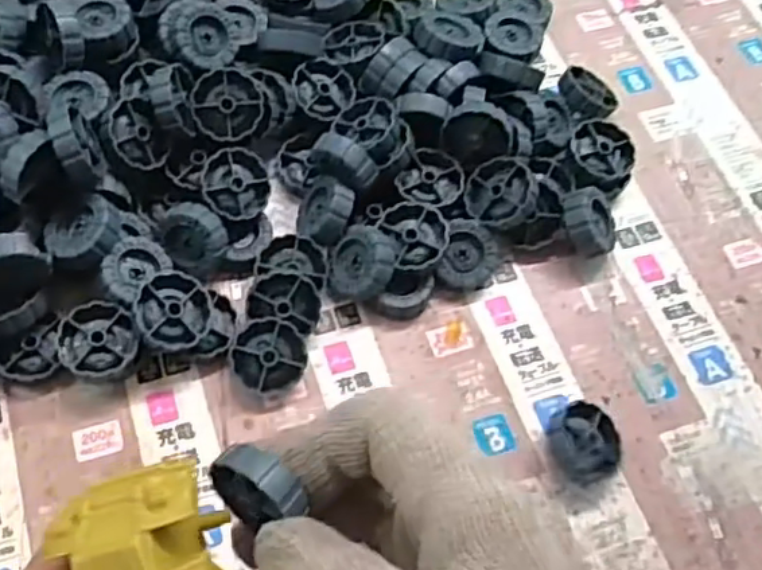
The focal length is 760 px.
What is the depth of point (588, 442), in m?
0.365
